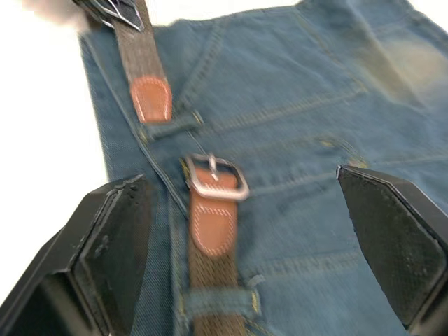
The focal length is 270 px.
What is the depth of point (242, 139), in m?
0.233
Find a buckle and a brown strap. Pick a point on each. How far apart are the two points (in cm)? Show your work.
Buckle: pixel (239, 194), depth ≈ 18.7 cm
Brown strap: pixel (148, 83), depth ≈ 22.3 cm
Difference across the image ≈ 11.2 cm
Depth difference = 22.3 − 18.7 = 3.6 cm
Total distance = √(difference across the image² + depth difference²) = √(11.2² + 3.6²) = 11.8 cm
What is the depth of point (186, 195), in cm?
19.1
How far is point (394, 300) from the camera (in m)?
0.072
